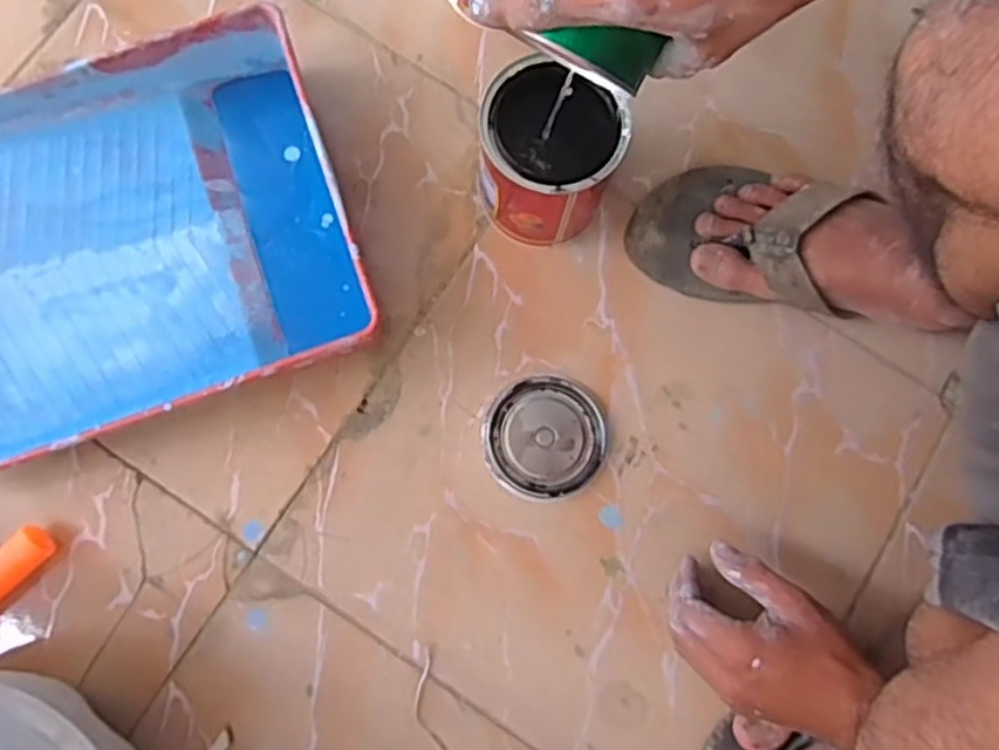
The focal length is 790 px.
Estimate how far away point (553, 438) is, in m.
0.616
